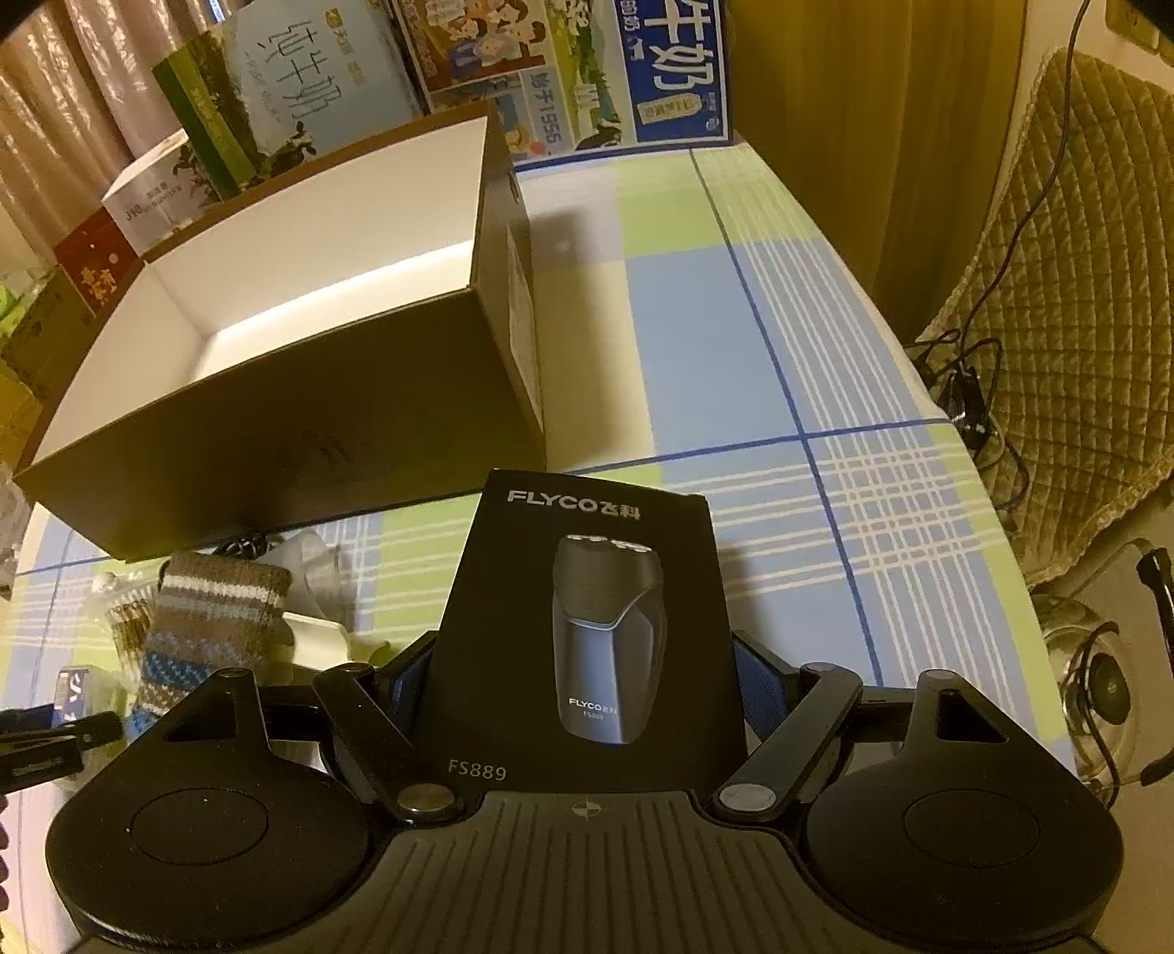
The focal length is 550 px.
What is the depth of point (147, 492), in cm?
23.3
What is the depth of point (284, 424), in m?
0.21
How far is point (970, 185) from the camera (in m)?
0.55
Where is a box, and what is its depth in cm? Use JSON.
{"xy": [580, 667], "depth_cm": 11.3}
